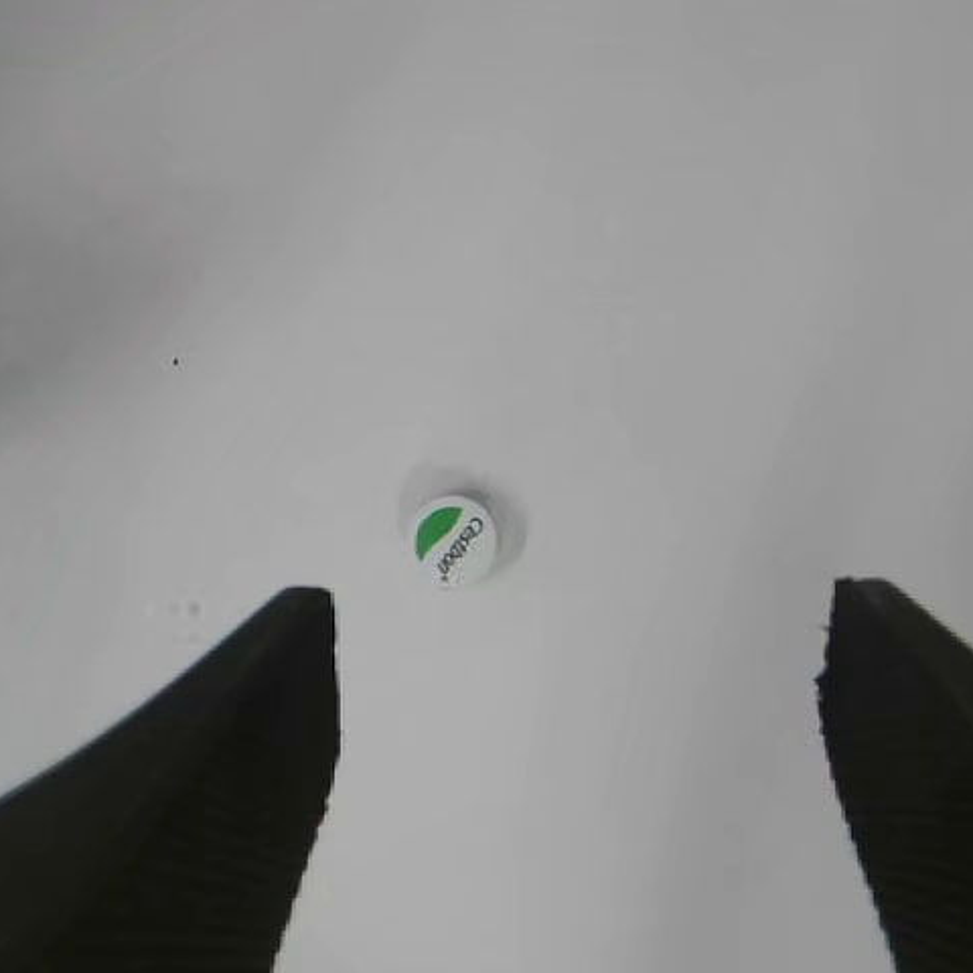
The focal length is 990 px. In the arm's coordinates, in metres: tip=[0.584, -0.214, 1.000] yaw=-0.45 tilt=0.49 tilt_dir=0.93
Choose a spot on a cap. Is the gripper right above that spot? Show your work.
Cap: pixel (455, 542)
Going straight down, the gripper lands at: (509, 559)
Gap right in the picture ≈ -0.019 m
Gap up in the picture ≈ 0.007 m
Picture right, in the arm's axes = (cos(yaw), sin(yaw)) = (cos(-0.45), sin(-0.45)) = (0.900, -0.435)
Picture up, in the arm's axes = (-sin(yaw), cos(yaw)) = (0.435, 0.900)
Move = gap right × picture right + gap up × picture up = -0.019 × (0.900, -0.435) + 0.007 × (0.435, 0.900) = (-0.014, 0.015) m
New position = tip + move = (0.584, -0.214) + (-0.014, 0.015) = (0.570, -0.199) m
Length of the move = √((-0.014)² + 0.015²) = 0.021 m
Lined up (within 0.02 m)? 0.021 ≥ 0.02, so no
